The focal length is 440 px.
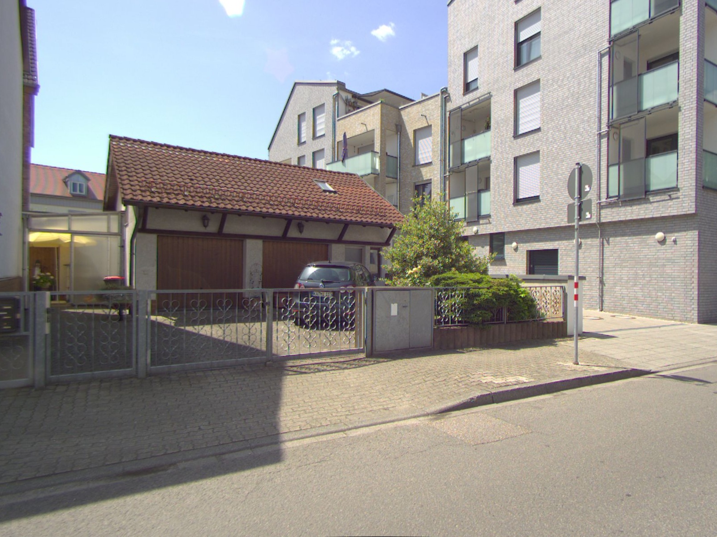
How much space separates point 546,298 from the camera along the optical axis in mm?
10513

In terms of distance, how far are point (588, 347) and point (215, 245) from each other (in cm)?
1056

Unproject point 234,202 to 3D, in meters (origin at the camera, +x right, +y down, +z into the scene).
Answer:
(-3.44, -1.76, 12.57)

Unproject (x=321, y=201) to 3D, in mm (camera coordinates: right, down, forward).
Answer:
(-1223, -2132, 14680)

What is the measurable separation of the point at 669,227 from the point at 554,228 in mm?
4302

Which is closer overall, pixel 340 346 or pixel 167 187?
pixel 340 346

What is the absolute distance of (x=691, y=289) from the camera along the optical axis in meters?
13.2

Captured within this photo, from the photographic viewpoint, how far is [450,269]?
972 centimetres

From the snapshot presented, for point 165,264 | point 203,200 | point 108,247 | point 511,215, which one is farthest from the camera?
point 511,215

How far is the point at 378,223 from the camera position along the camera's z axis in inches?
595

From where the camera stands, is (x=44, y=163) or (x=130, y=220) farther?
(x=44, y=163)

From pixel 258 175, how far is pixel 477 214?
35.4 ft

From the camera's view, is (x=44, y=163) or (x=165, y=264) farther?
(x=44, y=163)

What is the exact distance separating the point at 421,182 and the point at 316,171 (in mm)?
8707

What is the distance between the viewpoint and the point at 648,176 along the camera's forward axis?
14157mm

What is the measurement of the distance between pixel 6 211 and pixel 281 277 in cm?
712

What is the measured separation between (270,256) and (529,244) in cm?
1100

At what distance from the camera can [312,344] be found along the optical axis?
8.43 meters

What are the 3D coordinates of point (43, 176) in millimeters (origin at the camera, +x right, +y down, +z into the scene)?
(-28272, -7909, 41398)

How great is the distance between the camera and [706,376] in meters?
6.61

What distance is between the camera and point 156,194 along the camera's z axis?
11.6 m

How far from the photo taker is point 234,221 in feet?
45.2

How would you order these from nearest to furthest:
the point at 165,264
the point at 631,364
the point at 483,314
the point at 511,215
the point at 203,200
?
the point at 631,364, the point at 483,314, the point at 203,200, the point at 165,264, the point at 511,215
